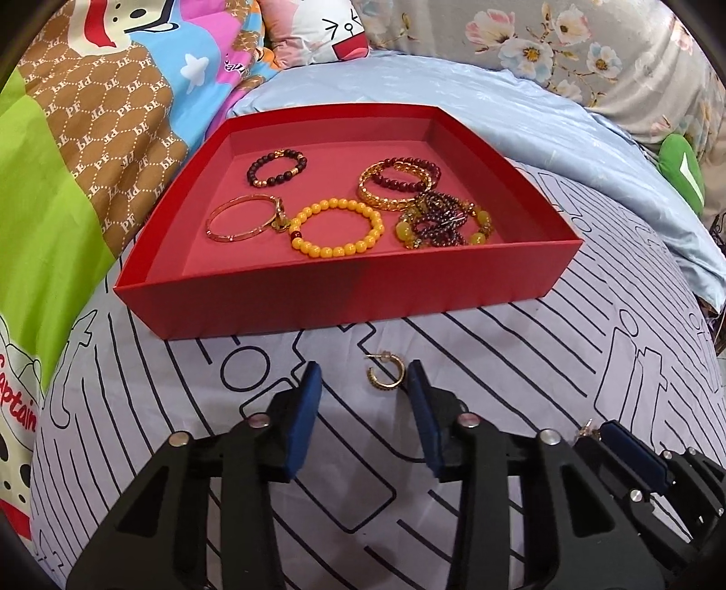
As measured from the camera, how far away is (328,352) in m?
0.13

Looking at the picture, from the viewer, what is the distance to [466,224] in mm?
193

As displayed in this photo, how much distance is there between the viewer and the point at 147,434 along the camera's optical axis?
0.319 feet

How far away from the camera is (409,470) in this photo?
9.9 centimetres

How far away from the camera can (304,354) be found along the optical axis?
0.434 feet

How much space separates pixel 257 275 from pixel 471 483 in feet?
0.32

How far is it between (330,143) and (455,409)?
0.29 metres

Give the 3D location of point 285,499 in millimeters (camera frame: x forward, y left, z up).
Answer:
(90, 32, -84)

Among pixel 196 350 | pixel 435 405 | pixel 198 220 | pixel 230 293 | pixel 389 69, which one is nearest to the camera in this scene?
pixel 435 405

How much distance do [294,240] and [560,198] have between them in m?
0.28

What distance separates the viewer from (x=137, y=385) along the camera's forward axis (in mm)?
112

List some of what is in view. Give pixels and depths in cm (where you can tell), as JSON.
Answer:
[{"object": "striped sheet", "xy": [567, 363], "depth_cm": 12.6}, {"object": "dark bead bracelet", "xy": [276, 167]}, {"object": "small gold hoop earring", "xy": [385, 372]}, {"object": "red box", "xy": [317, 296], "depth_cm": 11.8}, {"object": "yellow bead bracelet", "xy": [335, 228]}, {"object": "thin gold bangle", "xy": [242, 217]}]

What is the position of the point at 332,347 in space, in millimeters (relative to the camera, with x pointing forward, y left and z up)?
(135, 15, -26)

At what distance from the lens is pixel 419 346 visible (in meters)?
0.14

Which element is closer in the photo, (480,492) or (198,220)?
(480,492)

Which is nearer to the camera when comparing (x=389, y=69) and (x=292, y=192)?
(x=292, y=192)

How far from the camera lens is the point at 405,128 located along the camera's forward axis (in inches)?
10.80

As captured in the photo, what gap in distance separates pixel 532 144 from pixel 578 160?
0.269 ft
